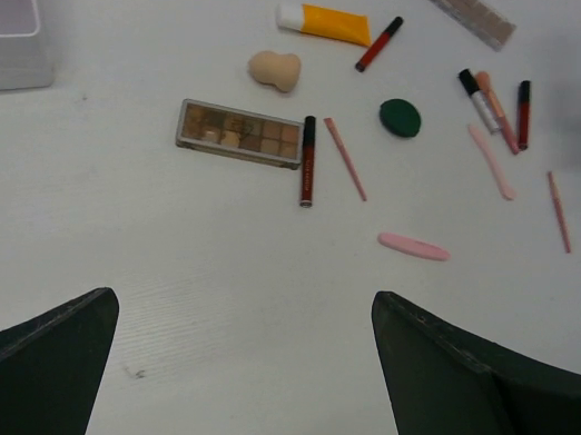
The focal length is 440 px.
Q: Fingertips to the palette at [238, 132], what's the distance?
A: 32.7 centimeters.
